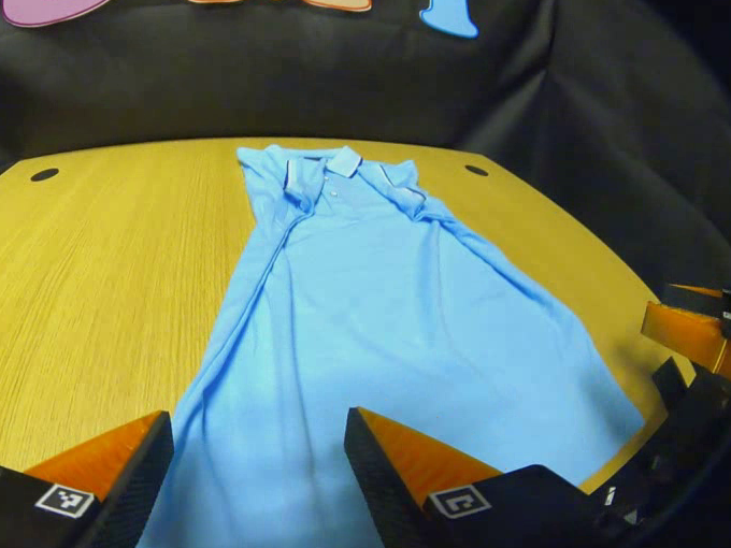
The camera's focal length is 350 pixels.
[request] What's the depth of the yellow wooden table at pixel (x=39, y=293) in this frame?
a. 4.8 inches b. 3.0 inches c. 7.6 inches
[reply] c. 7.6 inches
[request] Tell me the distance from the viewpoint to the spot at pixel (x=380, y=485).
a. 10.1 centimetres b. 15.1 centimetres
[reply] a. 10.1 centimetres
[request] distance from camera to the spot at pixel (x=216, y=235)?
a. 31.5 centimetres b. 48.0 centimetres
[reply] a. 31.5 centimetres
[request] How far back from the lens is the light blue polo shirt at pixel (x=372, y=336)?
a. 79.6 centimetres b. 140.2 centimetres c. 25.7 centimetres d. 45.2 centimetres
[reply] c. 25.7 centimetres
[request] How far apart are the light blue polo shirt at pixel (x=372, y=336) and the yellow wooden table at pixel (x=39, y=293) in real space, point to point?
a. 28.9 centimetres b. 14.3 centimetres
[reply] a. 28.9 centimetres
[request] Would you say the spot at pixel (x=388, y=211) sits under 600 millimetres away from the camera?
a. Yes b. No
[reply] a. Yes
